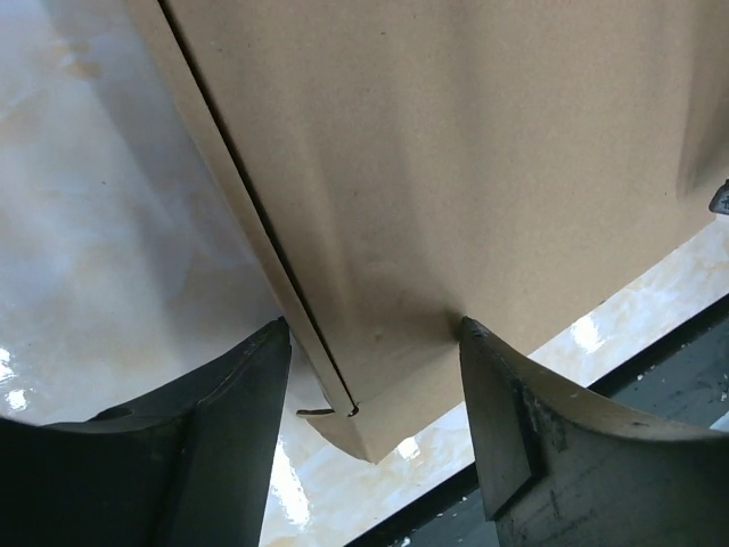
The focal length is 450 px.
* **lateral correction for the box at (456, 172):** 2 cm to the right
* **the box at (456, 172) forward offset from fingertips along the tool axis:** 2 cm
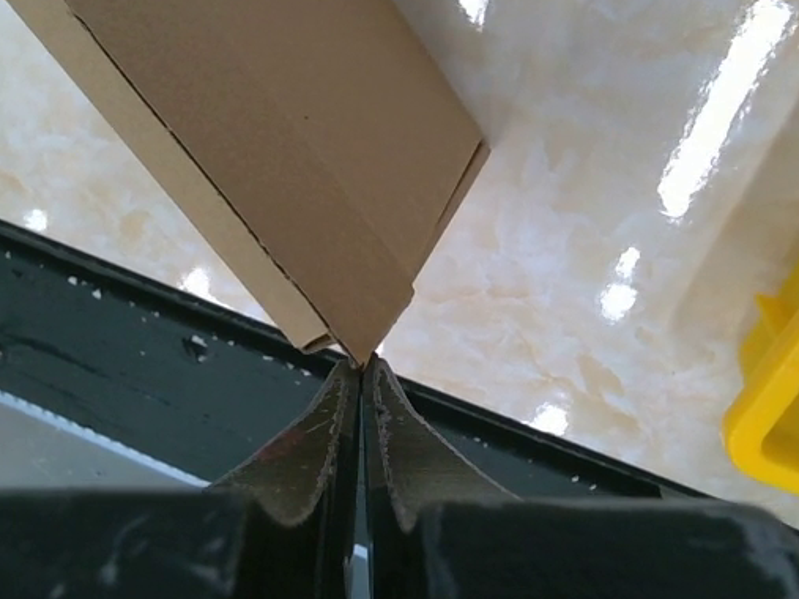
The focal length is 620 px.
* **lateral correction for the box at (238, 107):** 3 cm to the left
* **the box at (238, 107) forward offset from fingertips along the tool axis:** 4 cm
